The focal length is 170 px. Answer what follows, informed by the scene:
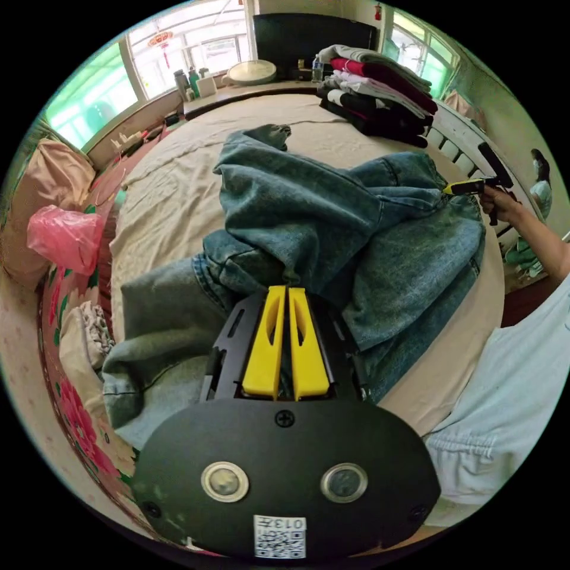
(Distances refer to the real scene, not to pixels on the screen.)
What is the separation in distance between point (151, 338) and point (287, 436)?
245 mm

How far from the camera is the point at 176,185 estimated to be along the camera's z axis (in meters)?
0.33

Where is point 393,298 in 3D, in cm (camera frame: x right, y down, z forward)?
(15.3, 1.3, 21.3)

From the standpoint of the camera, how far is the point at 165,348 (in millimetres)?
188

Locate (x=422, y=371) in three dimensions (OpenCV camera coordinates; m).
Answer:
(0.235, 0.143, 0.212)

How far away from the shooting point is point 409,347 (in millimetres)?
205

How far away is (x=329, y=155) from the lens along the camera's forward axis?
0.36 meters

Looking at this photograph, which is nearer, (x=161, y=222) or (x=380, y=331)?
(x=380, y=331)

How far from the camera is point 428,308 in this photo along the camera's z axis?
0.21 meters

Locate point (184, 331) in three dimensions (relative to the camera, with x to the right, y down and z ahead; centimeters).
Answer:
(-13.7, 5.6, 19.4)

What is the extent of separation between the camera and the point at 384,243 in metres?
0.23

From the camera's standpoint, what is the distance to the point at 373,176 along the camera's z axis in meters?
0.27

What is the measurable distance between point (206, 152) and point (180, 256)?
372mm

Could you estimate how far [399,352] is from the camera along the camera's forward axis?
0.20 m

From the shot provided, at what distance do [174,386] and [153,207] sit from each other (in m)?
0.41

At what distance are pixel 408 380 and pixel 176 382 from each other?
35.8 centimetres

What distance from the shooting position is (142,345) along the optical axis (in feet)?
0.59

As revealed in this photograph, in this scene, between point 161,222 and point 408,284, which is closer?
point 408,284

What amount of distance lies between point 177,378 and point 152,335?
7.1 centimetres

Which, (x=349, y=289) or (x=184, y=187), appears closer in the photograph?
(x=349, y=289)

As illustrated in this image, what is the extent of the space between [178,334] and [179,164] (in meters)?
0.51
